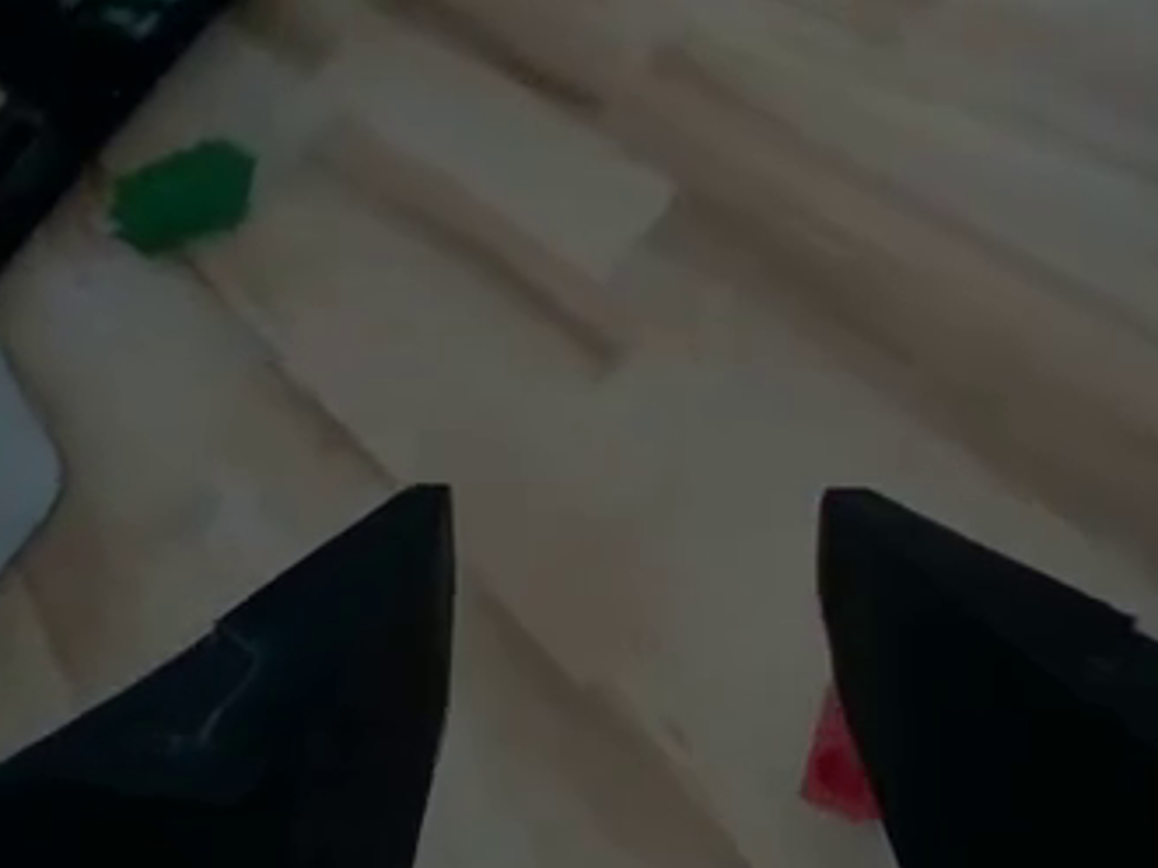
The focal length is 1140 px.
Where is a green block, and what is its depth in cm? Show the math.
Position in the image: (183, 201)
Opposite edges: (115, 222), (253, 174)
Size in the image = √((253 - 115)² + (222 - 174)²) = 146 px
True size ≈ 6.5 cm
Distance = focal length × true size / size in the image = 1140 × 6.5 / 146 = 50.8 cm
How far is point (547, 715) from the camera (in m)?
0.31
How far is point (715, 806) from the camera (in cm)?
27.8
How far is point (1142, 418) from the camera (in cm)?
26.8
